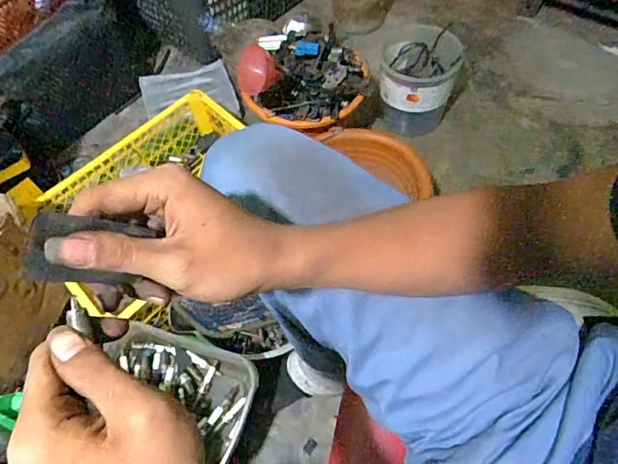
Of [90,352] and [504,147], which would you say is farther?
[504,147]

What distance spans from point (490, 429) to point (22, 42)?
3.413ft

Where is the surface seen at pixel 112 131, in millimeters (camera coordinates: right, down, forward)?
(-465, -237, 1085)

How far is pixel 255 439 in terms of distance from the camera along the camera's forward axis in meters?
0.721

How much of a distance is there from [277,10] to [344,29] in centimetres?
18.1

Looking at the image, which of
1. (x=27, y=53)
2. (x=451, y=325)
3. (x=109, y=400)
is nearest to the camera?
(x=109, y=400)

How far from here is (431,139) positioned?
1.000 metres

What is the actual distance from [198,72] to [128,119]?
0.204 m

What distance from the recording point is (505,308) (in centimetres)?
42.5

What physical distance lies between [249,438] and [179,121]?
2.106ft

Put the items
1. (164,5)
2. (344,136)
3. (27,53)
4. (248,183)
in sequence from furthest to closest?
(164,5)
(27,53)
(344,136)
(248,183)

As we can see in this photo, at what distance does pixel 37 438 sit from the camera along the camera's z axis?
202mm

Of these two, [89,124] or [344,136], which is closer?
[344,136]

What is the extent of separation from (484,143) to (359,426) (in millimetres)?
702

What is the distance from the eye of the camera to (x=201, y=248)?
25.4 cm

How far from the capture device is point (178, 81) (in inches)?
43.56

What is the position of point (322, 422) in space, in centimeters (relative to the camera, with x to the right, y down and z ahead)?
(2.2, 30.8, 73.5)

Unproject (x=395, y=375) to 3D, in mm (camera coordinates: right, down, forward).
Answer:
(80, 131, 418)

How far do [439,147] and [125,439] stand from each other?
918mm

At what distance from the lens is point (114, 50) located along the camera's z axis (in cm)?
103.8

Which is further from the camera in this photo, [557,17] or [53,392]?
[557,17]

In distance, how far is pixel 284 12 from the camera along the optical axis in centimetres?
119.2

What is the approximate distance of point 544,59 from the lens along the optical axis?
3.695ft
